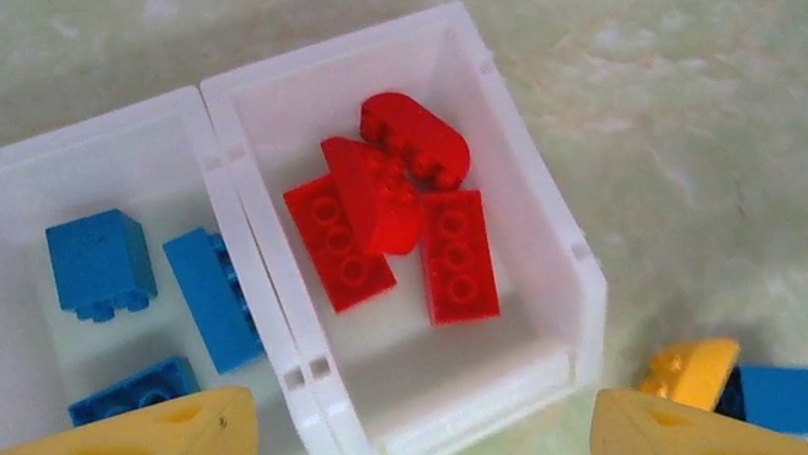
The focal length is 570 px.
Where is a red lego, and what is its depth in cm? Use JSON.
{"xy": [353, 275], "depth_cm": 27.2}
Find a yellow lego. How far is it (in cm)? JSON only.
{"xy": [689, 372], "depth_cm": 26.9}
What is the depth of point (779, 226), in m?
0.331
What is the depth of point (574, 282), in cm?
23.3
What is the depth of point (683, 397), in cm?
26.7
